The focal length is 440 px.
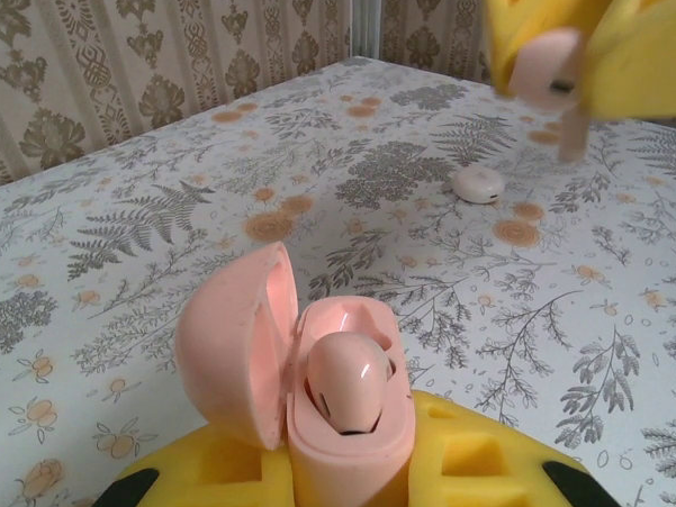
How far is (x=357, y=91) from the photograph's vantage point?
0.666 metres

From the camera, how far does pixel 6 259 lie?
14.34 inches

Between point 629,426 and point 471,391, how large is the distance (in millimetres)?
88

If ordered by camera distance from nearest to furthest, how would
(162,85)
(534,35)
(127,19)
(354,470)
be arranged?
(354,470), (534,35), (127,19), (162,85)

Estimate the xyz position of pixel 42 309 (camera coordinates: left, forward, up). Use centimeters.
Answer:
(21.7, 31.9, -4.1)

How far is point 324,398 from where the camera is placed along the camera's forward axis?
65 millimetres

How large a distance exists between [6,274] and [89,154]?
0.211 metres

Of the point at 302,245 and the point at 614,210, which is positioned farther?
the point at 614,210

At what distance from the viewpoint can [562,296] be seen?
324 millimetres

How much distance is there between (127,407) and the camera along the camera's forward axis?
0.844 feet

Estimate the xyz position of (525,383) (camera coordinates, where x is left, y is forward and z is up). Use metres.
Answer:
(-0.116, 0.267, -0.080)

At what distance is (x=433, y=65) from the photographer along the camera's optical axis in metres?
0.784

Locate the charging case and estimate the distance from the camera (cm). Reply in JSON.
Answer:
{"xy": [352, 464], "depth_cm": 6.0}

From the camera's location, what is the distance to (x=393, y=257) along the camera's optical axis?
14.24 inches

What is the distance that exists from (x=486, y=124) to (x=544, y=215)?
0.687 ft

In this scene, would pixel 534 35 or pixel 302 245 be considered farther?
pixel 302 245

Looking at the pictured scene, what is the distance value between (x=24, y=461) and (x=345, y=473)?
0.835 ft

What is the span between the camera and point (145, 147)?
52.3 cm
